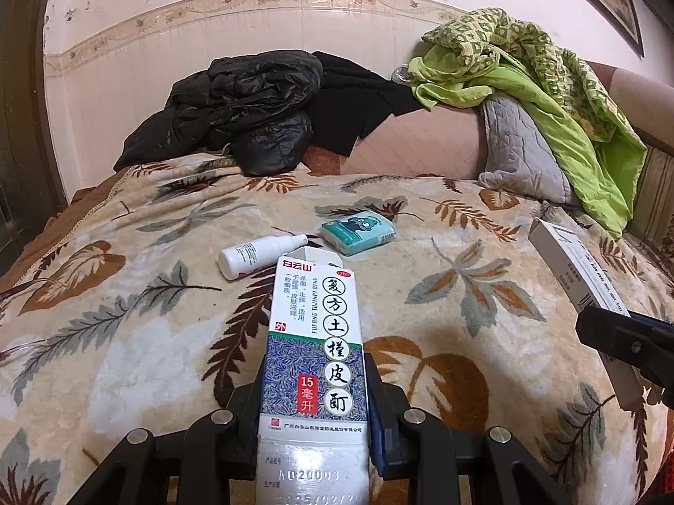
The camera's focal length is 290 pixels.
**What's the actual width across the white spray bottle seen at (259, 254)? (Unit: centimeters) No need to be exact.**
3cm

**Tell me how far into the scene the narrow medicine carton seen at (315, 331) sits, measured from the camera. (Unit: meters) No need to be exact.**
0.10m

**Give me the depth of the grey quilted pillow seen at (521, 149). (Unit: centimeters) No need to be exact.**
49cm

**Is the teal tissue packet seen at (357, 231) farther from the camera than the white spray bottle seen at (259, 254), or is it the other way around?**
the teal tissue packet

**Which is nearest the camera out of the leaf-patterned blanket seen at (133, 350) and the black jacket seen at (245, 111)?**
the leaf-patterned blanket

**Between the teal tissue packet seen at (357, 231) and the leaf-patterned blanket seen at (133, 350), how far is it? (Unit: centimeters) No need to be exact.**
25cm

